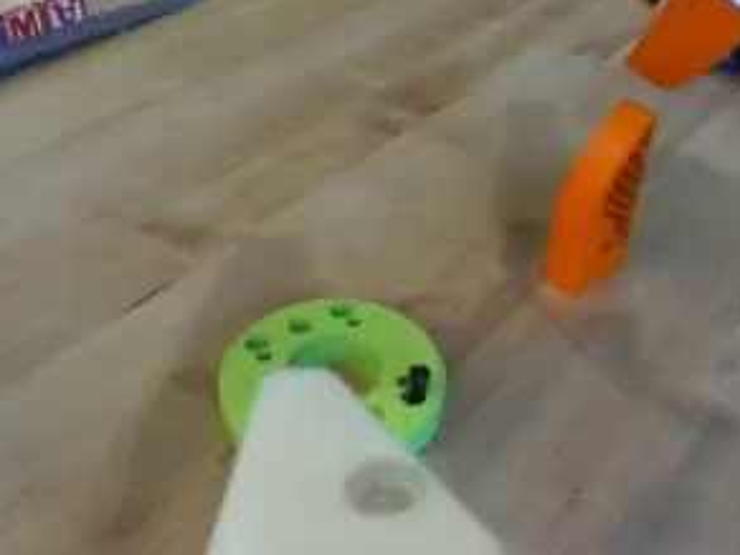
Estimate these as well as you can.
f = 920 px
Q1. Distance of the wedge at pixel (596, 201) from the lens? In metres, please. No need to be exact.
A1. approximately 0.42 metres

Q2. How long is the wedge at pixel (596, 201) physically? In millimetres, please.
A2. approximately 94 millimetres

